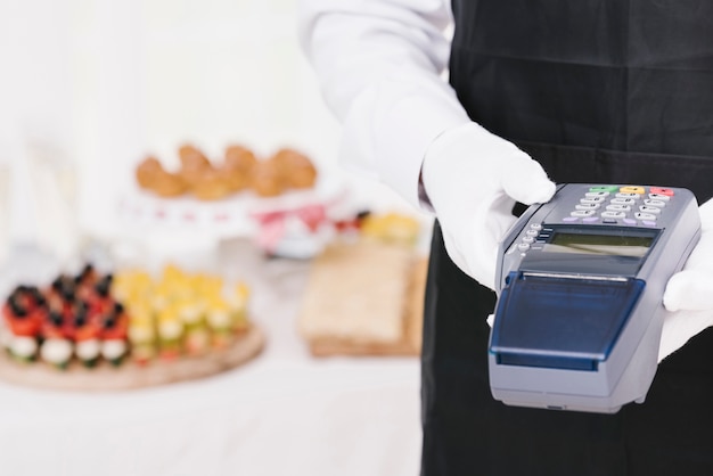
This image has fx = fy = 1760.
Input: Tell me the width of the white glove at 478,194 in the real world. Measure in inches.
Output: That'd be about 4.3 in.
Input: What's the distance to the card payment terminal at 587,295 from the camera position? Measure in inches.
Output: Looks like 41.0 in.
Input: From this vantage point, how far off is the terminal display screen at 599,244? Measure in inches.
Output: Roughly 43.6 in.
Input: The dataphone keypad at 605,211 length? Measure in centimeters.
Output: About 11.3 cm.
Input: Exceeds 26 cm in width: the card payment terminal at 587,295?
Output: No.
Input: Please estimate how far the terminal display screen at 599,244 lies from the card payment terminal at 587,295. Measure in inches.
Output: Just about 2.9 in.
